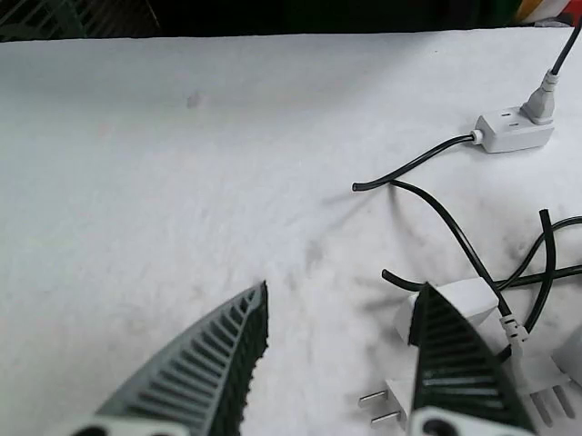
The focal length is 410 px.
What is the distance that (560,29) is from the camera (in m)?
0.340

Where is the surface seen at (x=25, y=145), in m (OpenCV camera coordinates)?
(-0.182, -0.048, 0.294)

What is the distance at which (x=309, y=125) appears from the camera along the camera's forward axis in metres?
0.292

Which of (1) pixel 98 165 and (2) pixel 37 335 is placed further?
(1) pixel 98 165

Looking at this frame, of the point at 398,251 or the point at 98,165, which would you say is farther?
the point at 98,165

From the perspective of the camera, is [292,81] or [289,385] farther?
[292,81]

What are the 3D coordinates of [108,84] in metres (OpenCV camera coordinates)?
(-0.137, -0.101, 0.325)

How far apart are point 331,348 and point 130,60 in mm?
279

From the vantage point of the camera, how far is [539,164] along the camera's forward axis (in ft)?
0.874

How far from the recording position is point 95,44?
359 millimetres

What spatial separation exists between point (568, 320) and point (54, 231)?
29.2cm

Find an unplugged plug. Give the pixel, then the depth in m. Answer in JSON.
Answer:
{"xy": [401, 398], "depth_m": 0.181}

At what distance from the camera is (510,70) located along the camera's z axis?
1.033 feet

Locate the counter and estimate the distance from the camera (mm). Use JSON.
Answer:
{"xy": [182, 182], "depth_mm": 269}

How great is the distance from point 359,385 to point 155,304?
0.113 metres

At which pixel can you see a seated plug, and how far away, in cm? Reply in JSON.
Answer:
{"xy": [544, 95], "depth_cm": 25.5}

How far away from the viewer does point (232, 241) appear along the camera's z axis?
0.243m

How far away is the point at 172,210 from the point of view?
0.843ft

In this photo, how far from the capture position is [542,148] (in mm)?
274

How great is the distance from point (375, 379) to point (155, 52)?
0.300m

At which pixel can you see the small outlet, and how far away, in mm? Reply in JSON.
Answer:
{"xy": [511, 130], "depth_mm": 267}
